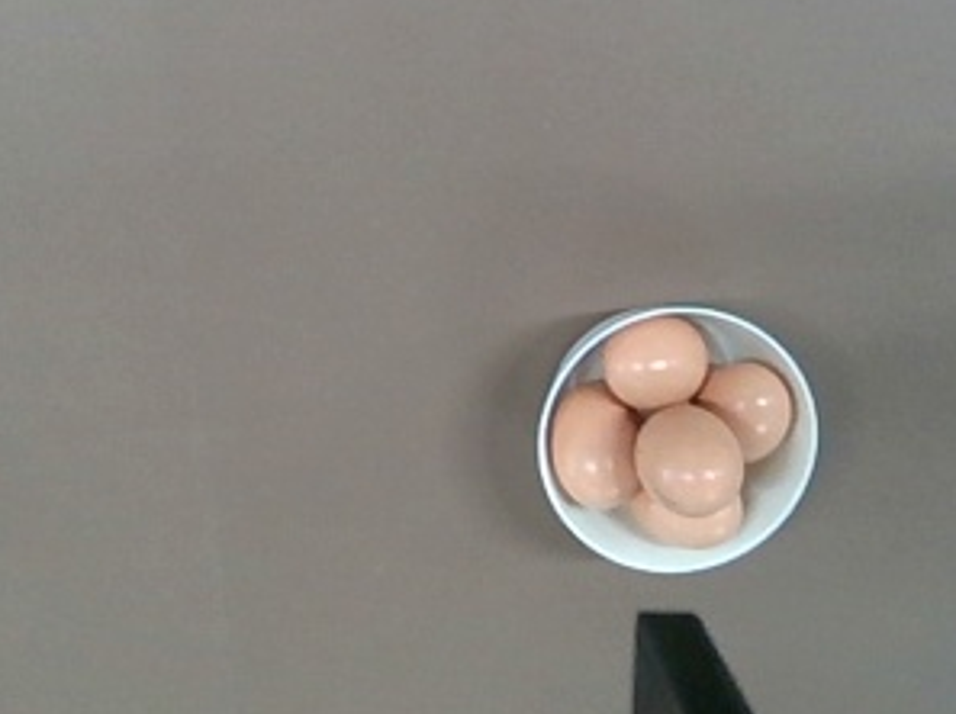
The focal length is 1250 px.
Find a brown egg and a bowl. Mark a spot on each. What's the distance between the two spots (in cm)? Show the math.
Brown egg: at (593, 429), depth ≈ 52.2 cm
Bowl: at (774, 493), depth ≈ 53.1 cm
Offset across the image ≈ 8.4 cm
Depth offset = 53.1 - 52.2 = 0.9 cm
Straight-line distance = sqrt(offset across the image^2 + depth offset^2) = sqrt(8.4^2 + 0.9^2) = 8.4 cm
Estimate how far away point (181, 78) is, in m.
0.544
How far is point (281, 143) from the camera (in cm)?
54.8
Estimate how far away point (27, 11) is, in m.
0.539
